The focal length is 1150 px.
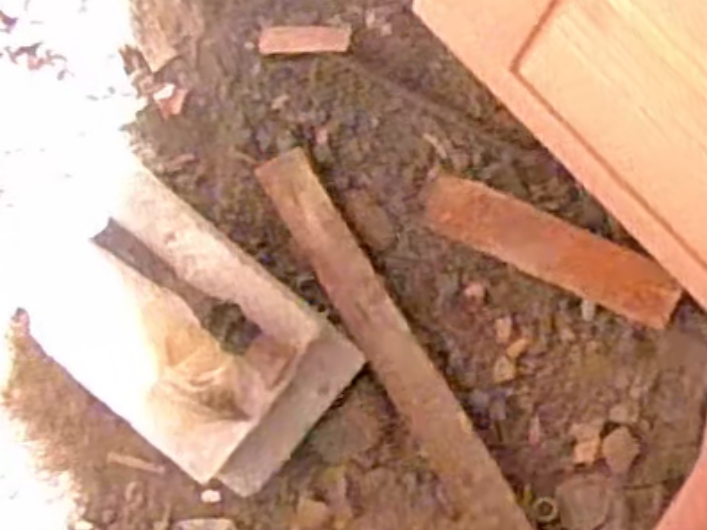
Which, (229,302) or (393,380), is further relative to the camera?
(393,380)

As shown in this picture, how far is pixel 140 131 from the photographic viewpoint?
4.150ft

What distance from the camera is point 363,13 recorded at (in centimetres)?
121.8

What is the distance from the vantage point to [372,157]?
123.3cm

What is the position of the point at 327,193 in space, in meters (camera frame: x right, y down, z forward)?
(-0.028, -0.076, 1.229)

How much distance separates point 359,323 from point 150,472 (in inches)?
10.98

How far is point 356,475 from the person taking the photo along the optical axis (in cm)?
129.7

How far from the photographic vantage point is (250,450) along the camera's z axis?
121.8 centimetres

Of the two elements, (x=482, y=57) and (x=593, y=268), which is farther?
(x=593, y=268)

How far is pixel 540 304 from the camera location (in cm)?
123.3

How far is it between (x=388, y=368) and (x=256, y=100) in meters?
0.320

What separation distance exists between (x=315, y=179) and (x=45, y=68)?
33.0cm

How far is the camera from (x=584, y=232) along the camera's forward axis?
1204mm

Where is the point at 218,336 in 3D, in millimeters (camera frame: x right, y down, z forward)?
(-128, 68, 1092)

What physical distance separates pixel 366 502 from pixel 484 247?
1.046 ft

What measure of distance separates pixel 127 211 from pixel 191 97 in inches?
8.22

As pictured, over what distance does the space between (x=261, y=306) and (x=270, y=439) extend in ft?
0.655

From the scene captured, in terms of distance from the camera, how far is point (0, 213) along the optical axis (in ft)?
4.154

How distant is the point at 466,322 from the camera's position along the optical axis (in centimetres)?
123.4

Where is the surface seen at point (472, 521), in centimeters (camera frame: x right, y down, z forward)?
(12.6, 27.3, 124.0)

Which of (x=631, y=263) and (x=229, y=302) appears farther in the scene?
(x=631, y=263)
